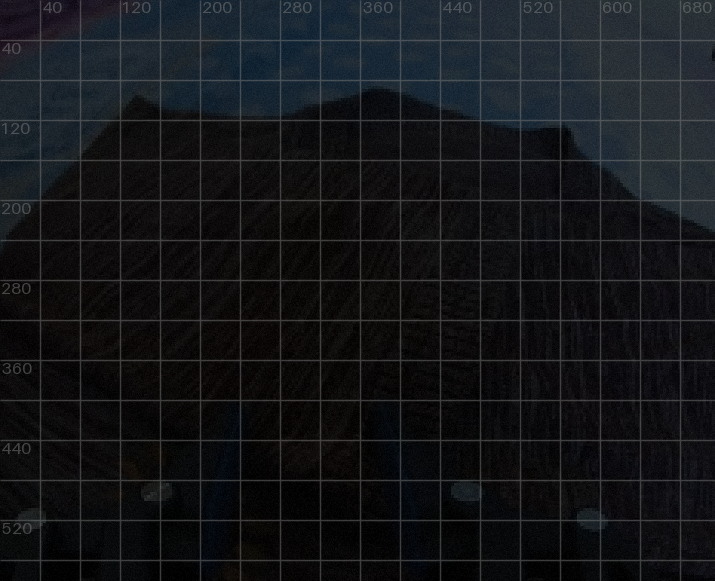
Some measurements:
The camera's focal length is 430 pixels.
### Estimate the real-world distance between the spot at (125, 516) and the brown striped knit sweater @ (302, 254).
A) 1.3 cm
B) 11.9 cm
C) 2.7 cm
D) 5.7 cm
B

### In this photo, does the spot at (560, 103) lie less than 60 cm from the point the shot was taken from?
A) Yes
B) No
A

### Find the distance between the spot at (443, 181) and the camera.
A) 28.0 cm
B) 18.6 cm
B

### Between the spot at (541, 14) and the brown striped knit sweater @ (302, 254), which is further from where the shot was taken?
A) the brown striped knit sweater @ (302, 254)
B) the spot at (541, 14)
B

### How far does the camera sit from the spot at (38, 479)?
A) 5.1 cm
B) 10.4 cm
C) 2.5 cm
B

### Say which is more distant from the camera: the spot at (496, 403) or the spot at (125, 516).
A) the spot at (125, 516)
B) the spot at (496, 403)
B

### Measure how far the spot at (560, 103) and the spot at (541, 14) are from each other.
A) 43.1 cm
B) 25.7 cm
A

